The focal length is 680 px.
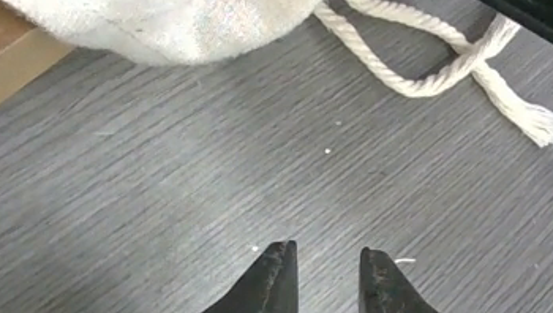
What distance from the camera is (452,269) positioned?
0.262 metres

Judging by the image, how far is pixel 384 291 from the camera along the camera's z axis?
0.360 feet

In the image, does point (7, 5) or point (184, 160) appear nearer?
point (7, 5)

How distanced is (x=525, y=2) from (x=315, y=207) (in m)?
0.100

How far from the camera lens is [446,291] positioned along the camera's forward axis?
0.259m

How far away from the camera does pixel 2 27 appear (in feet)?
0.344

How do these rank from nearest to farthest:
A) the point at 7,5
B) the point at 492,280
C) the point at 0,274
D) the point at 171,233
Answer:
the point at 7,5, the point at 0,274, the point at 171,233, the point at 492,280

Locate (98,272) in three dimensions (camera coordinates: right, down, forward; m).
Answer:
(-0.051, 0.034, 0.202)

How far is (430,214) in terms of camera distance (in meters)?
0.261

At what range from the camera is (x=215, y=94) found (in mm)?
228

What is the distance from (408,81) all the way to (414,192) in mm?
42

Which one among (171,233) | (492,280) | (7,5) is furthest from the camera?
(492,280)

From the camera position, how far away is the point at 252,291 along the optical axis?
113 millimetres

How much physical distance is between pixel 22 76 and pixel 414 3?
19.3 centimetres

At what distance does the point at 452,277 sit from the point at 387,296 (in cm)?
16.4

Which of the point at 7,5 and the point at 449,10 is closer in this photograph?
the point at 7,5

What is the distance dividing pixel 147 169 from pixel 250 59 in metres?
0.053

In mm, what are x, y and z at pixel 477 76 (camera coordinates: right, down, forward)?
(84, -33, 278)

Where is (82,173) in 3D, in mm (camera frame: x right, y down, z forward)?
(-56, 5, 205)

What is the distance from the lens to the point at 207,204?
22.1 centimetres

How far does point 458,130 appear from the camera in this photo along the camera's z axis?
27.4 cm
